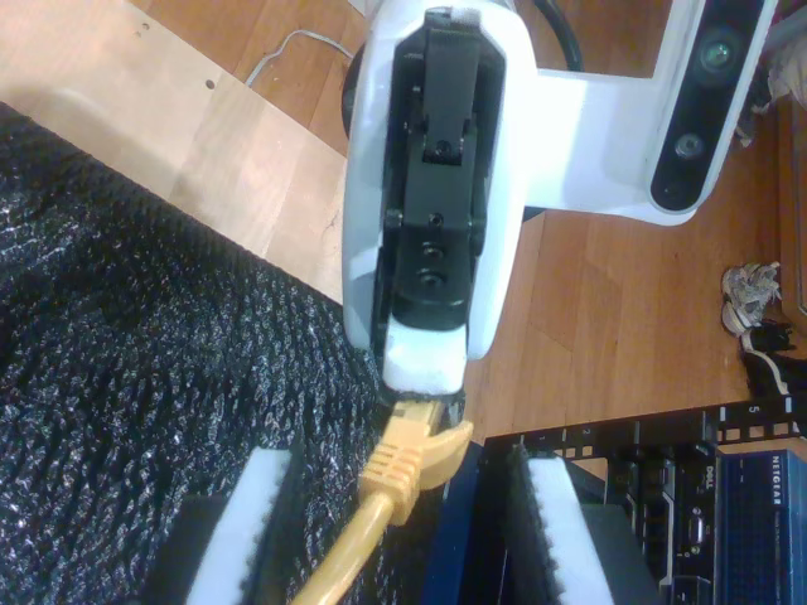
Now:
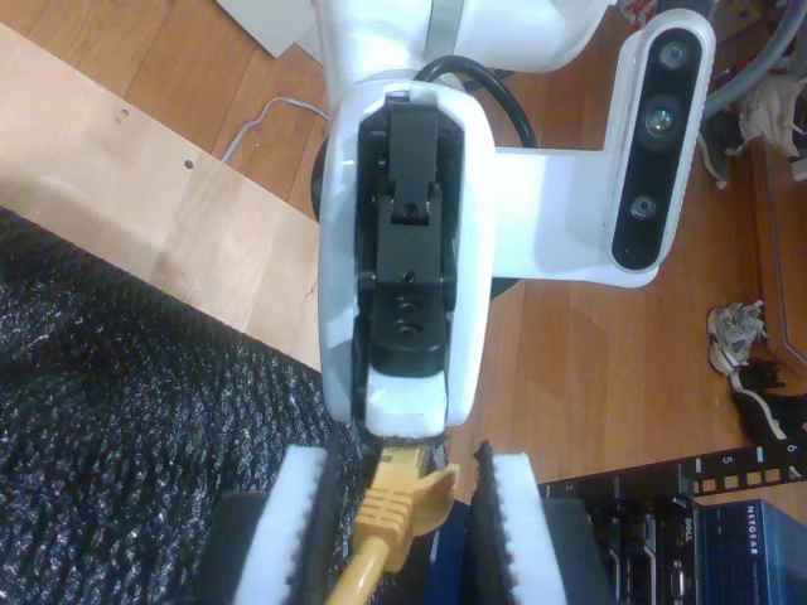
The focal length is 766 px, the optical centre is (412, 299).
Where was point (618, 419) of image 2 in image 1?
[627, 374]
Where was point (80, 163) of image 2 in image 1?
[98, 76]
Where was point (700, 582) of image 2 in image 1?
[719, 530]
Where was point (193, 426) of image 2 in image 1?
[211, 350]
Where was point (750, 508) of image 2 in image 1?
[776, 458]
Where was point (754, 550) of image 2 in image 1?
[777, 500]
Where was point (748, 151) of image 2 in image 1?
[775, 110]
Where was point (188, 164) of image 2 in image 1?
[209, 84]
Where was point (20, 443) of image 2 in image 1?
[34, 356]
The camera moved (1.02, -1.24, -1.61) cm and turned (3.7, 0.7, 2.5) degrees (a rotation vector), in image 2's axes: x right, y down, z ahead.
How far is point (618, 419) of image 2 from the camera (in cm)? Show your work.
Match in image 1: (627, 374)
Lens distortion: small
Corrected for the turn = (627, 374) rotated by (-3.7, -0.7, -2.5) degrees = (623, 415)
Disparity in x = 623 − 618 = 5 px, too small to triangulate
Depth by eye ≈ 236.2 cm
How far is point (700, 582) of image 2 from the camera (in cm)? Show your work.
Match in image 1: (719, 530)
Lens distortion: small
Corrected for the turn = (719, 530) rotated by (-3.7, -0.7, -2.5) degrees = (726, 570)
Disparity in x = 726 − 700 = 26 px
Pixels from centre = 726 − 412 = 314 px
Depth = (focal length × move right − pixels from centre × move ahead) / disparity = (766 × 1.02 − 314 × (-1.61)) / 26 = (781.32 − (-505.54)) / 26 = 1286.86 / 26 = 49.5 cm
